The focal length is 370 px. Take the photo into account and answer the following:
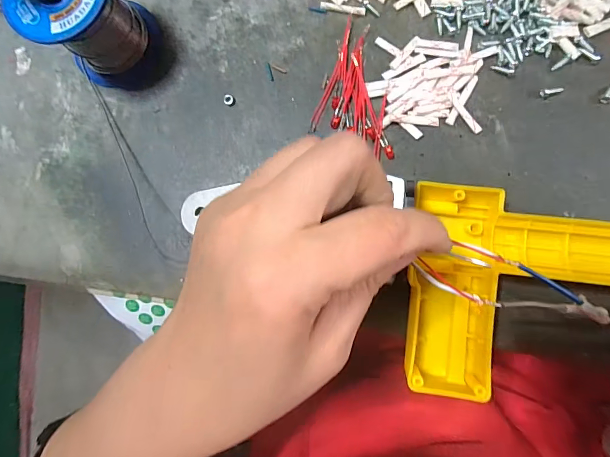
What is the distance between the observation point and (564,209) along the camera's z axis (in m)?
0.22

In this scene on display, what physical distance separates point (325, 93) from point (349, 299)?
157mm

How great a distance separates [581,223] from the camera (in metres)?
0.20

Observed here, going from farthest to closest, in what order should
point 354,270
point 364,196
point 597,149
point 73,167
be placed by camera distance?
point 73,167, point 597,149, point 364,196, point 354,270

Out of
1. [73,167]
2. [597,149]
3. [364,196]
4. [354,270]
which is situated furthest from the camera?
[73,167]

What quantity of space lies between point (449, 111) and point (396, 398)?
0.24m

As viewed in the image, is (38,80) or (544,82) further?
(38,80)

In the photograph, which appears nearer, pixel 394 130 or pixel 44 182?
pixel 394 130

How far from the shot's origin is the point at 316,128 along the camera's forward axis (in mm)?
242

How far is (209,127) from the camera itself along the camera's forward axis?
0.820 feet

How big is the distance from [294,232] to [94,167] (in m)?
0.21

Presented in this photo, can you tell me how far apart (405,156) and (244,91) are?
0.12m

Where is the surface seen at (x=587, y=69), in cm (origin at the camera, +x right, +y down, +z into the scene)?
(18.0, -10.1, 22.3)

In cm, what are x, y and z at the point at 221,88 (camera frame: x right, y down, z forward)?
(-5.8, -9.8, 25.0)

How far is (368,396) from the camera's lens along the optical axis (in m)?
0.32

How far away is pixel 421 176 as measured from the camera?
23.5 cm

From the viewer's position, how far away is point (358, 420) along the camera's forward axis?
0.32 meters

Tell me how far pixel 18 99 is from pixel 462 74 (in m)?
0.32

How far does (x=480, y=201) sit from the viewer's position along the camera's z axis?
0.703 ft

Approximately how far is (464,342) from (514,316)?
0.03m

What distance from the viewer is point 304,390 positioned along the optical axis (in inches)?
5.11

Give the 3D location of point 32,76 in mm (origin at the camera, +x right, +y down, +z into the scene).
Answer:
(-202, -114, 268)
